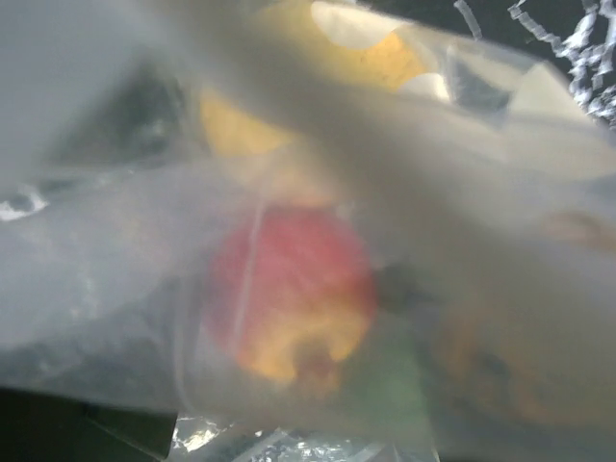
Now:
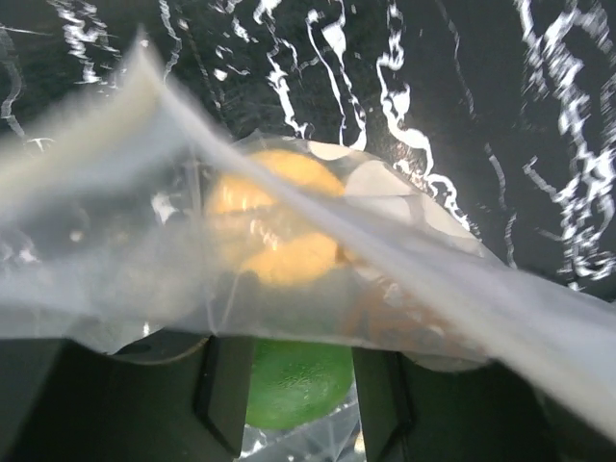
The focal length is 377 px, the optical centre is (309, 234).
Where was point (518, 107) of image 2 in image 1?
out of view
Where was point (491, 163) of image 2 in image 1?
[456, 13]
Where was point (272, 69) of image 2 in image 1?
out of view
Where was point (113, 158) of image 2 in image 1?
out of view
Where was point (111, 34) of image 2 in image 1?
out of view
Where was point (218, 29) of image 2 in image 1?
out of view
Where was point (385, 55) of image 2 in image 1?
out of view
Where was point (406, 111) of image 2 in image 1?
out of view
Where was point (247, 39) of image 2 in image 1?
out of view
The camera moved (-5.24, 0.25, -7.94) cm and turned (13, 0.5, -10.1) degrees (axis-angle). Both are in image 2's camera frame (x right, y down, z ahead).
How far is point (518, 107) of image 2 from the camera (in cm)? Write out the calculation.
Match in image 1: out of view, so can't triangulate
Estimated depth ≈ 28.2 cm
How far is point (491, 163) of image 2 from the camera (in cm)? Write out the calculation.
Match in image 1: (456, 13)
Lens distortion: small
Without the rotation = (456, 13) rotated by (-13, -0.5, 10.1) degrees = (465, 141)
Parallax in x = 465 − 491 = -26 px
Pixels from centre = 465 − 309 = 156 px
Depth = (focal length × move right − pixels from centre × move ahead) ÷ parallax = (377 × (-5.24) − 156 × (-7.94)) ÷ (-26) = (-1975.48 − (-1238.64)) ÷ (-26) = -736.84 ÷ (-26) = 28.3 cm
